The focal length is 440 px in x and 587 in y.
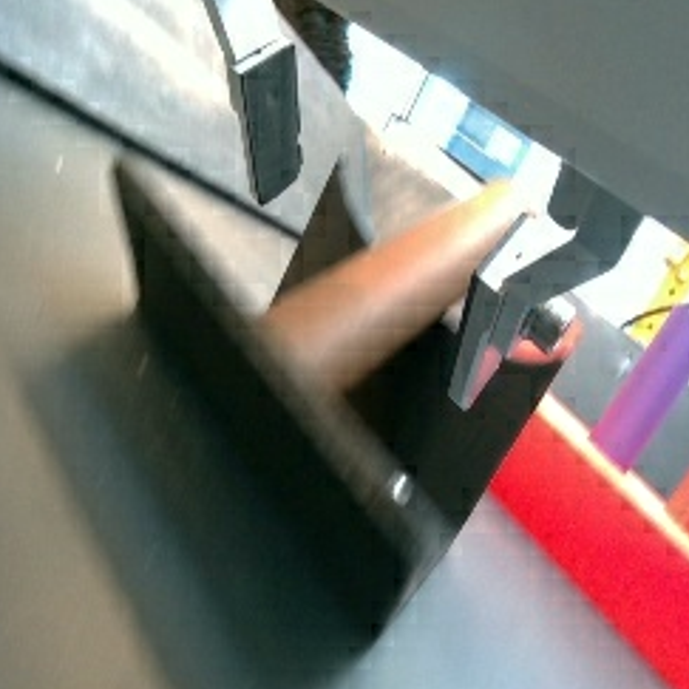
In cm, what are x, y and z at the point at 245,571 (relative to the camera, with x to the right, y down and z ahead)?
(-2.4, 4.1, 10.5)

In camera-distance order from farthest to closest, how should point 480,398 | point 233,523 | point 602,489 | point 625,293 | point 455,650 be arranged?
point 625,293, point 602,489, point 480,398, point 455,650, point 233,523

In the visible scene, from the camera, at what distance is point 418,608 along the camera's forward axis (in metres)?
0.139

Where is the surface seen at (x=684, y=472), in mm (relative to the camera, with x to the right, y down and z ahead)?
(378, 106, 489)

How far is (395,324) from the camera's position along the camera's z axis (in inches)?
5.80

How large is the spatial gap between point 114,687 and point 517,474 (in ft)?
0.804

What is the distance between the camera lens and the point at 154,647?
7.9cm

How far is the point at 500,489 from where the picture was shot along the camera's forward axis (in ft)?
0.896

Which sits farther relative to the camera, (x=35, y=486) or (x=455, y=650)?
(x=455, y=650)

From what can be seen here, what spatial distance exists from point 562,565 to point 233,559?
0.223m

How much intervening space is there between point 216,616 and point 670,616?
254 mm

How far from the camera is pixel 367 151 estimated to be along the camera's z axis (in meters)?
0.703

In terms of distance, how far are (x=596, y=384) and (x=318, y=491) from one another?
53.3 centimetres

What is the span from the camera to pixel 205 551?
0.101 metres

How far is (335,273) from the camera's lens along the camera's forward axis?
153 millimetres

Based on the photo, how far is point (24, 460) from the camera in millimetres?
88

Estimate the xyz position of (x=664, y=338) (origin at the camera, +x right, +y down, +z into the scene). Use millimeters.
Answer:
(233, -3, 321)

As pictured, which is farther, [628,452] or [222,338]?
[628,452]

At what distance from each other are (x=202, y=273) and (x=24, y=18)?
238 millimetres

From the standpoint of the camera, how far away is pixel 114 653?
7.4cm

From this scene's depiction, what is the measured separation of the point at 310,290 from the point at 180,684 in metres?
0.092

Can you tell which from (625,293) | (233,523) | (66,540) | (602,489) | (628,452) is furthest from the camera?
(625,293)

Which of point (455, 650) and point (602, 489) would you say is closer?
point (455, 650)
